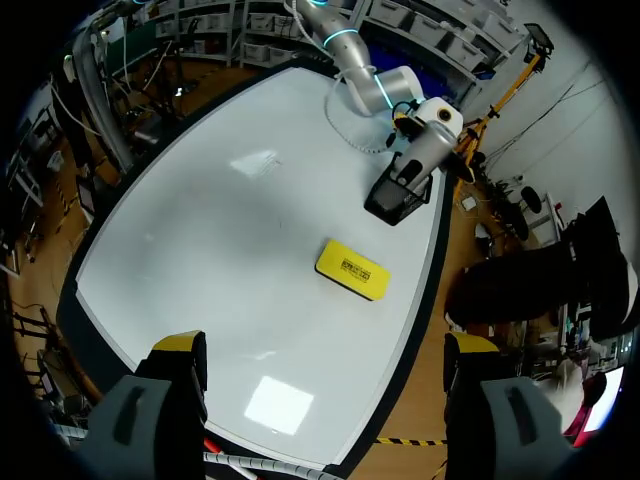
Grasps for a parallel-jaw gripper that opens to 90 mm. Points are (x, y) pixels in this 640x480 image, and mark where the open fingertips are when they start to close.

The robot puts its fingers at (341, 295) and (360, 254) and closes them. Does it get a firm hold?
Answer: Yes

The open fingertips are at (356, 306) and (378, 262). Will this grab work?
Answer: Yes

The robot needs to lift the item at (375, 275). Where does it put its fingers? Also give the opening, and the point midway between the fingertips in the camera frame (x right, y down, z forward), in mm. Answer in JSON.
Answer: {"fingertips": [[341, 298], [361, 252]], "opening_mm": 83, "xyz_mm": [42, 46, 318]}

